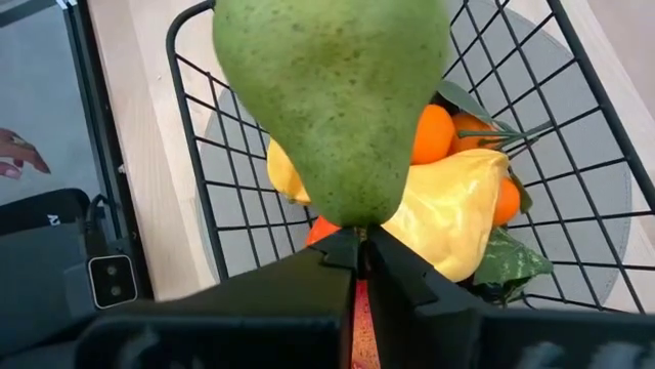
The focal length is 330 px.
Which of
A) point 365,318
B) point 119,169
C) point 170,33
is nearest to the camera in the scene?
point 365,318

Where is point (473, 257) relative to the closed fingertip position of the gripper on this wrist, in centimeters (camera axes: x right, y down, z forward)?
(7.0, 2.3, 7.6)

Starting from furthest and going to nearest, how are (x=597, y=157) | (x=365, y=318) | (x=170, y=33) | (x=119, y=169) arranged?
(x=119, y=169) > (x=597, y=157) > (x=170, y=33) > (x=365, y=318)

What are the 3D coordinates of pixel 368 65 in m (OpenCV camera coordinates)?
(0.010, -0.029, 0.081)

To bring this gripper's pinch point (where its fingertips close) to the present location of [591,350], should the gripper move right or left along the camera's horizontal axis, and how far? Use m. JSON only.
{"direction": "right", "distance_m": 0.017}

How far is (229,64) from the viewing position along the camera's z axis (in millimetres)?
85

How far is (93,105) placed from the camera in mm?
351

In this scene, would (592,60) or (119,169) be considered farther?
(119,169)

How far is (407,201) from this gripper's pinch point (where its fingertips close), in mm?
86

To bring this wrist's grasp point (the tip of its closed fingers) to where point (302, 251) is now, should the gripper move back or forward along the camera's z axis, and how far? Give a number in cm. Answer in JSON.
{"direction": "back", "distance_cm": 2.9}

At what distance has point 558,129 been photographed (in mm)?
195

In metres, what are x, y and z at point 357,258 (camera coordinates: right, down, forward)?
(0.007, 0.019, 0.084)

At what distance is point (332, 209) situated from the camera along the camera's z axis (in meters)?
0.099

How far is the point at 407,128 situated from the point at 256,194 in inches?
9.62

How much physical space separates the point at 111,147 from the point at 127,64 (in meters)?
0.095

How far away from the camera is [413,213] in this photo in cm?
18.3

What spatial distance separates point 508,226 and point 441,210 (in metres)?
0.134

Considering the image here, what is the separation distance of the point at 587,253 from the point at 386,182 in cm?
26.7

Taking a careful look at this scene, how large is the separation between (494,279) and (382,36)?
0.206 m

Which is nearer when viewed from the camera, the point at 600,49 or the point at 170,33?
the point at 170,33

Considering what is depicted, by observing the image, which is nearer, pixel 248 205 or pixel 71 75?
pixel 248 205

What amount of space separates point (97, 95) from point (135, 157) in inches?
3.15

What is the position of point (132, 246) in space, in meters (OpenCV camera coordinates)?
(-0.195, 0.061, 0.326)

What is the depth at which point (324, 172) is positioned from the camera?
3.64 inches

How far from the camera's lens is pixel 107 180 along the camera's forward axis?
0.339 m

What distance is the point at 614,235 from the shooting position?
0.879 ft

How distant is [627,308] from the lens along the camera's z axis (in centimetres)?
26.0
